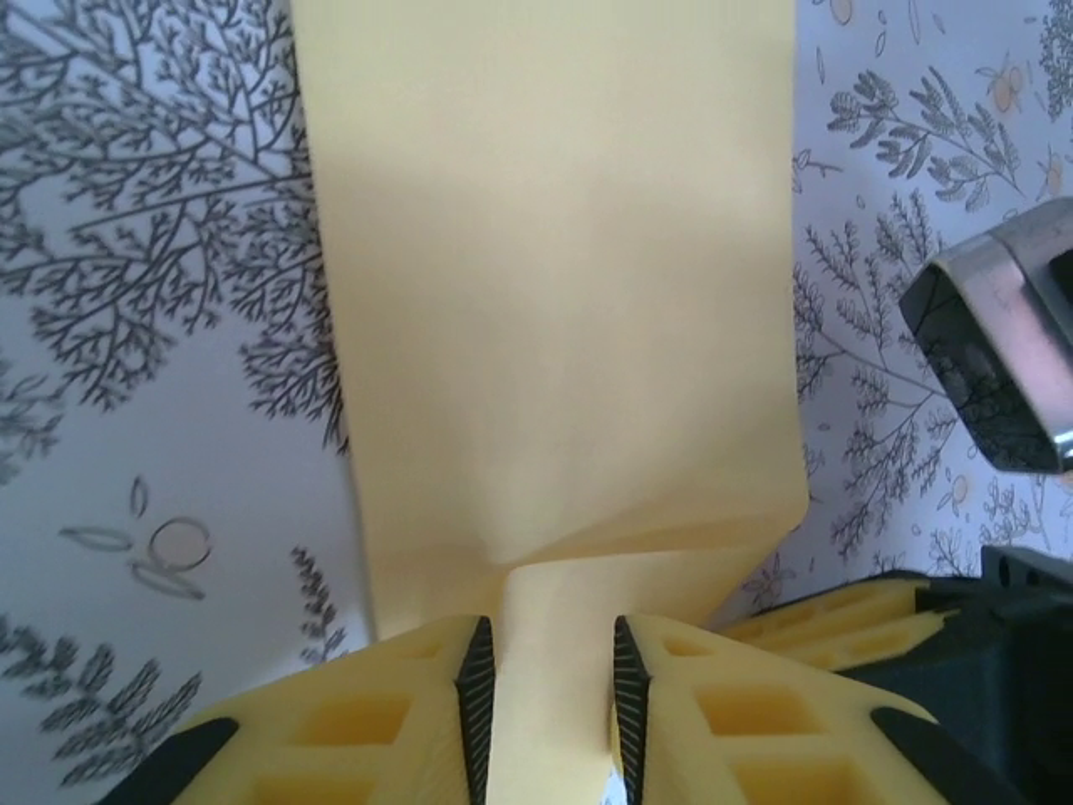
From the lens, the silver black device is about 0.10 m away.
